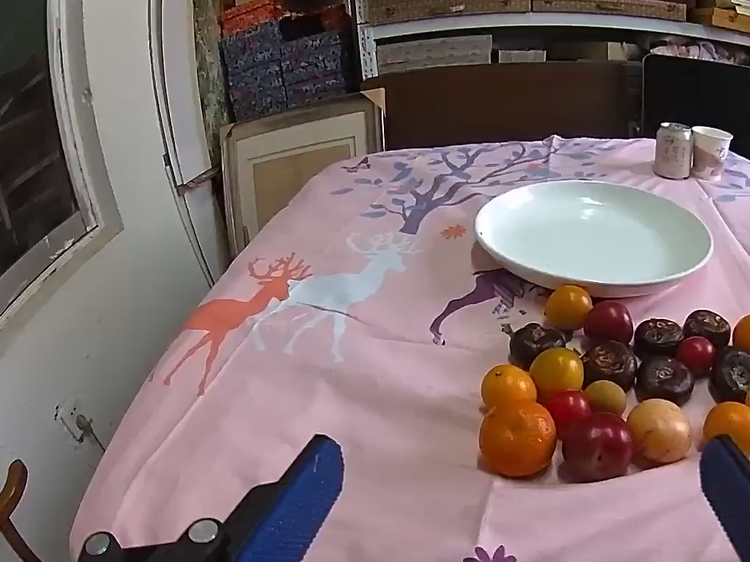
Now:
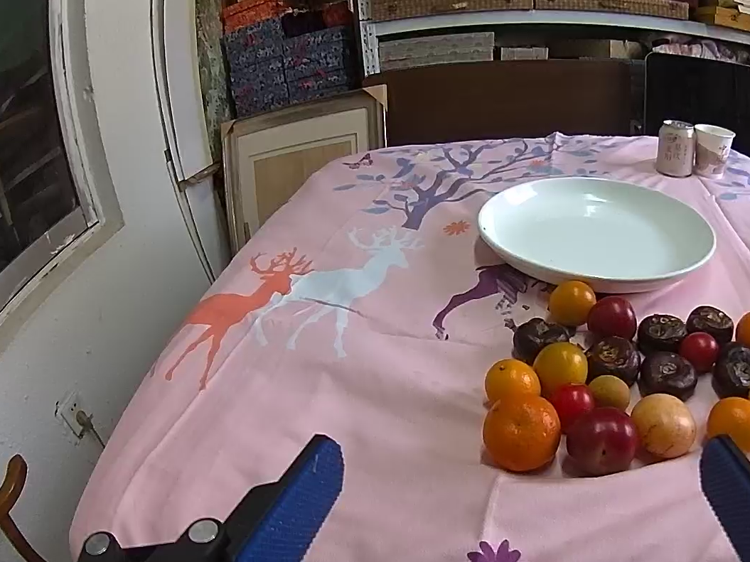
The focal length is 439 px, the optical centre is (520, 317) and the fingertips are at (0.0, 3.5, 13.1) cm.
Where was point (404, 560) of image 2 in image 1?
out of view
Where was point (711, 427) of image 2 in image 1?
[707, 431]
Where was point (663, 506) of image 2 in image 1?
[659, 511]
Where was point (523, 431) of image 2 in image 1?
[519, 437]
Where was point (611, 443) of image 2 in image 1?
[607, 449]
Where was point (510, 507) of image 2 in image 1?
[506, 512]
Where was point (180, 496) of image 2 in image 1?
[178, 500]
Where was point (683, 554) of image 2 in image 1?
[678, 559]
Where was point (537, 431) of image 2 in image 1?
[533, 437]
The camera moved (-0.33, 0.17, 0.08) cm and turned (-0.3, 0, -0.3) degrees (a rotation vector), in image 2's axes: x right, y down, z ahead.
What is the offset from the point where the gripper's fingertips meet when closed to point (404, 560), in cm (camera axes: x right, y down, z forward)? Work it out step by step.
Match in image 1: out of view, so can't triangulate
Depth ≈ 19.1 cm
Right of the camera ≈ -5.8 cm
Down from the camera ≈ 12.2 cm
From the fingertips = (right, down, depth) − fingertips = (-5.8, 12.2, 19.1) − (0.0, 3.5, 13.1) = (-5.8, 8.7, 6.0) cm
Between the fingers? no
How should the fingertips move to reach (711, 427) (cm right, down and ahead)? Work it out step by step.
Match in image 1: (707, 431)
Lens distortion: too large to triangulate
Depth ≈ 24.7 cm
Right of the camera ≈ 11.8 cm
Down from the camera ≈ 6.8 cm
From the fingertips = (right, down, depth) − fingertips = (11.8, 6.8, 24.7) − (0.0, 3.5, 13.1) = (11.8, 3.3, 11.6) cm
Between the fingers? no
